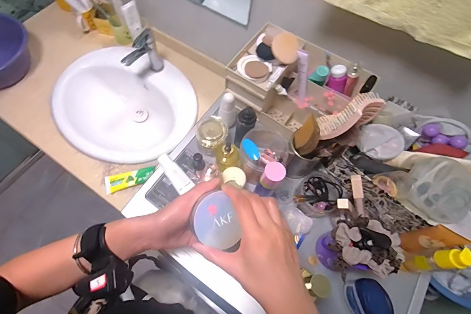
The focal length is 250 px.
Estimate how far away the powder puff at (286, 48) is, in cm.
54.5
